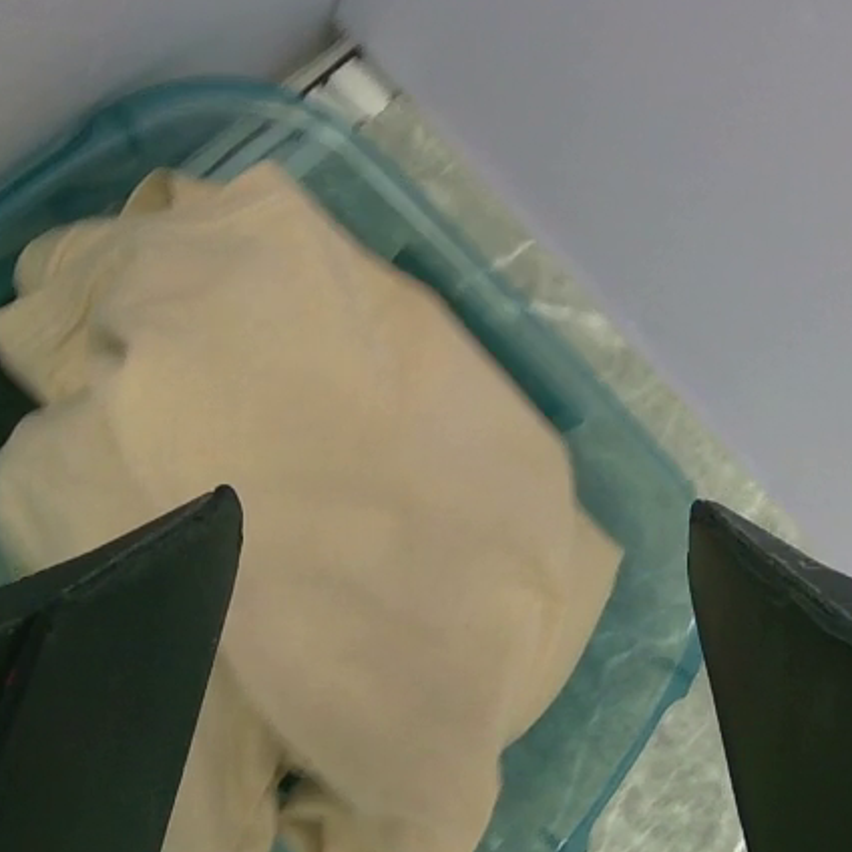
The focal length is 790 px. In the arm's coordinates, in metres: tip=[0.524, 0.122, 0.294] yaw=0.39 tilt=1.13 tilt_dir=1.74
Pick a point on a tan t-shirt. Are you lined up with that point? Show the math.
Tan t-shirt: pixel (296, 477)
Where the gripper would land if lowered vertically: (309, 544)
Gap right in the picture ≈ -0.006 m
Gap up in the picture ≈ 0.023 m
Picture right, in the arm's axes = (cos(yaw), sin(yaw)) = (cos(0.39), sin(0.39)) = (0.925, 0.380)
Picture up, in the arm's axes = (-sin(yaw), cos(yaw)) = (-0.380, 0.925)
Move = gap right × picture right + gap up × picture up = -0.006 × (0.925, 0.380) + 0.023 × (-0.380, 0.925) = (-0.014, 0.019) m
Goal = tip + move = (0.524, 0.122) + (-0.014, 0.019) = (0.510, 0.141) m
Distance to move = √((-0.014)² + 0.019²) = 0.024 m
Lined up (within 0.02 m)? 0.024 ≥ 0.02, so no
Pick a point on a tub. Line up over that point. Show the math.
Tub: pixel (658, 607)
Where the gripper would land if lowered vertically: (309, 544)
Gap right in the picture ≈ 0.214 m
Gap up in the picture ≈ -0.024 m
Picture right, in the arm's axes = (cos(yaw), sin(yaw)) = (cos(0.39), sin(0.39)) = (0.925, 0.380)
Picture up, in the arm's axes = (-sin(yaw), cos(yaw)) = (-0.380, 0.925)
Move = gap right × picture right + gap up × picture up = 0.214 × (0.925, 0.380) + (-0.024) × (-0.380, 0.925) = (0.207, 0.059) m
Goal = tip + move = (0.524, 0.122) + (0.207, 0.059) = (0.731, 0.181) m
Distance to move = √(0.207² + 0.059²) = 0.215 m
Lined up before the move (within 0.02 m)? 0.215 ≥ 0.02, so no
